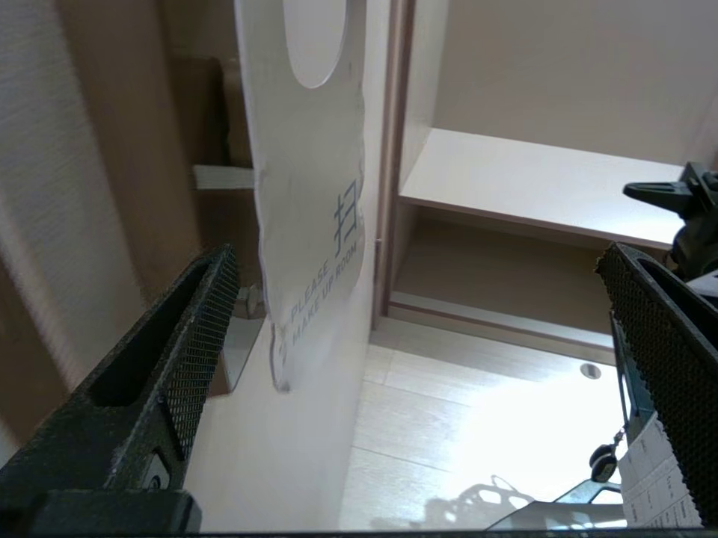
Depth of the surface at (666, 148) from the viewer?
approx. 1329 mm
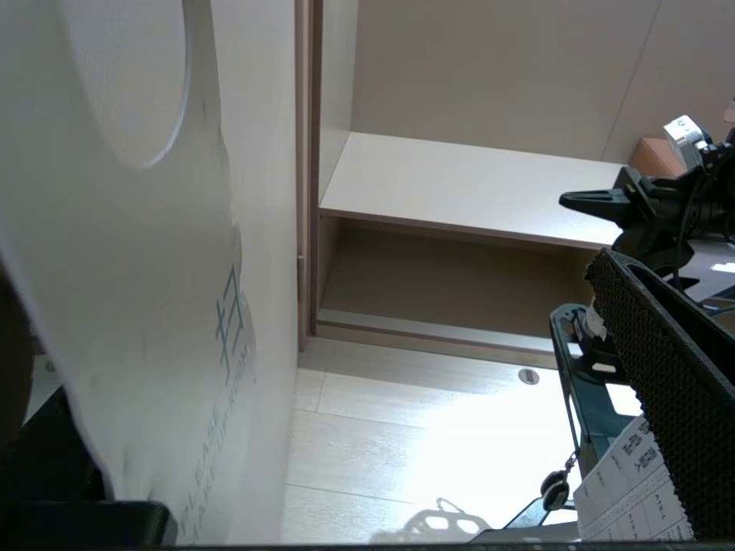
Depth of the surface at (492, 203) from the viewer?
approx. 1241 mm
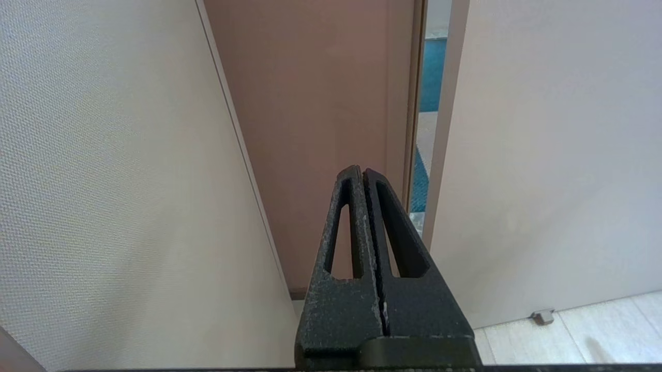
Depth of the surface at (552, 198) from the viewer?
approx. 685 mm
